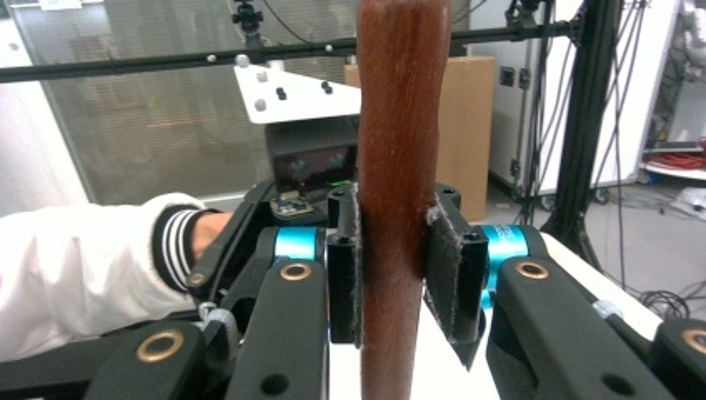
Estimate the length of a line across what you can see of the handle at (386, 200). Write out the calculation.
True size ≈ 1.9 cm
Endpoints: (360, 200), (433, 200)
Size in pixels = 433 − 360 = 73 px
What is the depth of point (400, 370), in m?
0.122
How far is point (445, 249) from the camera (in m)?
0.084
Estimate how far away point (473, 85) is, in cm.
176.2
